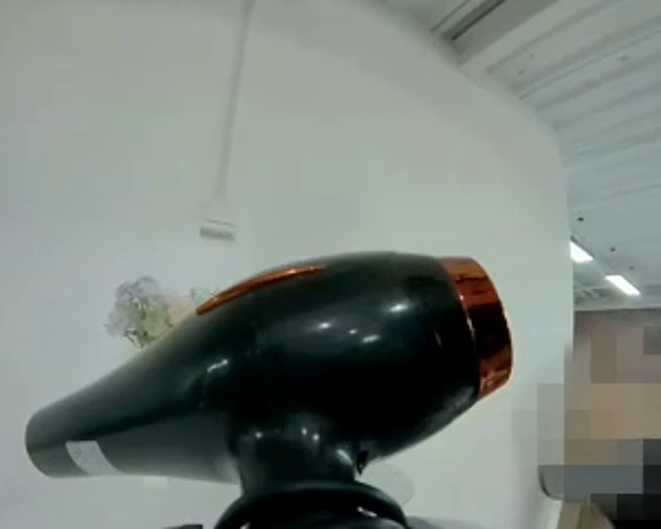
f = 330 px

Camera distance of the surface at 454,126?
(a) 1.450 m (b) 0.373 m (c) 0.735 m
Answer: a
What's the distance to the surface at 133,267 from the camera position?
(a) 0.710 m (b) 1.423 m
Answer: a
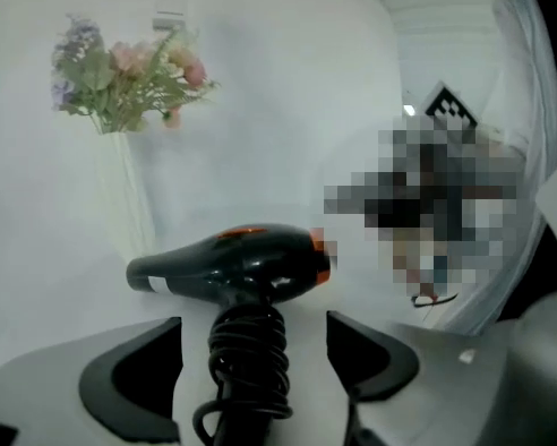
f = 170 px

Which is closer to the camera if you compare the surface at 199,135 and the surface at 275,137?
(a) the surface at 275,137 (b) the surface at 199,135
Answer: b
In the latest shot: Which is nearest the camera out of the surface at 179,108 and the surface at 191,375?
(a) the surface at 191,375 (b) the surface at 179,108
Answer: a
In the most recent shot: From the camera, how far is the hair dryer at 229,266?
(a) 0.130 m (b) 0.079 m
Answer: a
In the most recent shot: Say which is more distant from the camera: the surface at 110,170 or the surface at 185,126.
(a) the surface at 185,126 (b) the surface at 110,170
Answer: a
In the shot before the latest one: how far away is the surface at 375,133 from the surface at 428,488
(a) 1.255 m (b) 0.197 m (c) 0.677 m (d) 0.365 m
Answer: a
